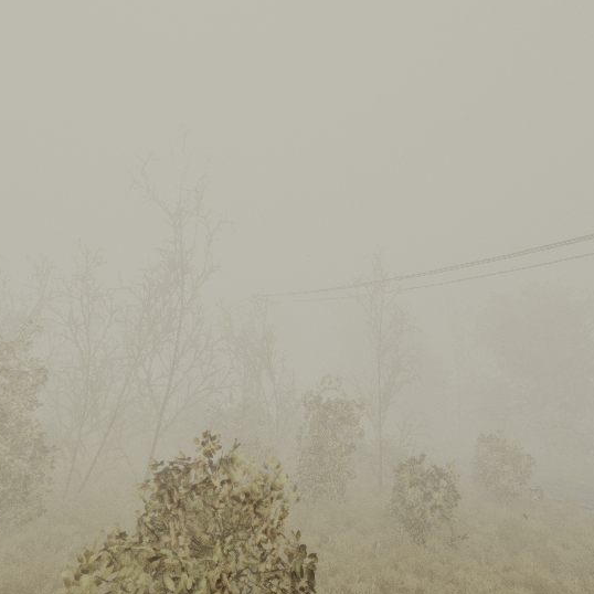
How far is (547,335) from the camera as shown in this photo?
1241 inches

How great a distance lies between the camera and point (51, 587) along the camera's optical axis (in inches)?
313

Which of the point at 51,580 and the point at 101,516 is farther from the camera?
the point at 101,516

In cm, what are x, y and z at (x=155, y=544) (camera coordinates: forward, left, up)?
(527, 202, -355)

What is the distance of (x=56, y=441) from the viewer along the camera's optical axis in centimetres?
1241

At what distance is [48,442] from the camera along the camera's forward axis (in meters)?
13.0

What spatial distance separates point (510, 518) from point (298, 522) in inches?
329

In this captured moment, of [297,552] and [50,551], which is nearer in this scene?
[297,552]

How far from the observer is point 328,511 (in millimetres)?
14023

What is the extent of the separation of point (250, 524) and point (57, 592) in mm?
2457

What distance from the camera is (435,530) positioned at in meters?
12.4

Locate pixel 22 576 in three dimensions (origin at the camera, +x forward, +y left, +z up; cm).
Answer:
(781, 576, -588)

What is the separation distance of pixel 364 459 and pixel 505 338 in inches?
805

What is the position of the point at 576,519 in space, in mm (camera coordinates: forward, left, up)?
(15396, -11964, -9483)

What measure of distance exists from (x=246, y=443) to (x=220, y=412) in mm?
2444

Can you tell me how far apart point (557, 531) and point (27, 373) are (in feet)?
63.6

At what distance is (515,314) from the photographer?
34.6m

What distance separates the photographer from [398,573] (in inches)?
368

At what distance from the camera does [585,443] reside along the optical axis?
94.4ft

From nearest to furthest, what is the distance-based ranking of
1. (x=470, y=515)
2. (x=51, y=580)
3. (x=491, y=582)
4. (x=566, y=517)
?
(x=51, y=580) → (x=491, y=582) → (x=470, y=515) → (x=566, y=517)

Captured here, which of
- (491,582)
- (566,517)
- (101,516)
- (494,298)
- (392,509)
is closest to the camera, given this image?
(491,582)

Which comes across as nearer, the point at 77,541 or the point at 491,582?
the point at 491,582
